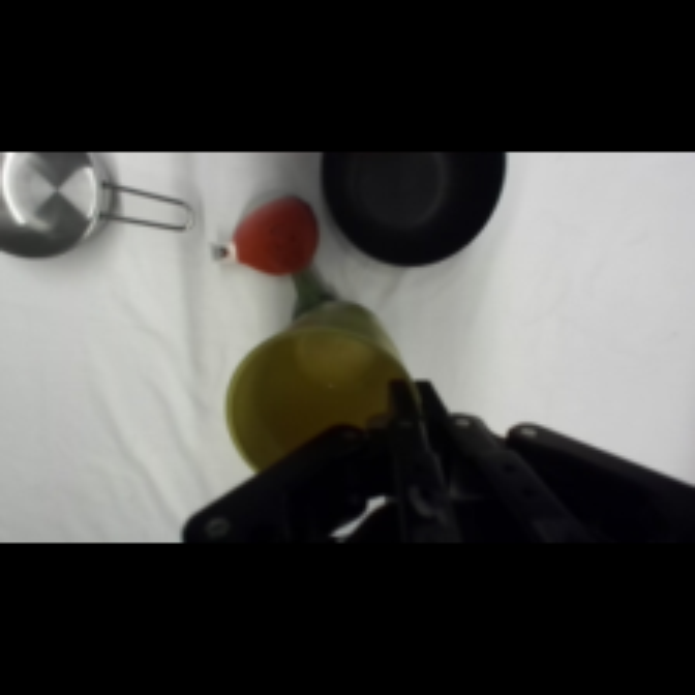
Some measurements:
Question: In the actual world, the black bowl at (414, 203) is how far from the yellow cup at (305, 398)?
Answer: 29.7 centimetres.

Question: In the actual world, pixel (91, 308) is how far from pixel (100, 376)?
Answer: 7.9 centimetres.

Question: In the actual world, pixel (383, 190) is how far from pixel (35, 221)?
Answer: 35.8 centimetres.

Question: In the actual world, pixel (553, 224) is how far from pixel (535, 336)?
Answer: 13.4 centimetres.

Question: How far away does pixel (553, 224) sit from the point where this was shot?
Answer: 44.0 centimetres.

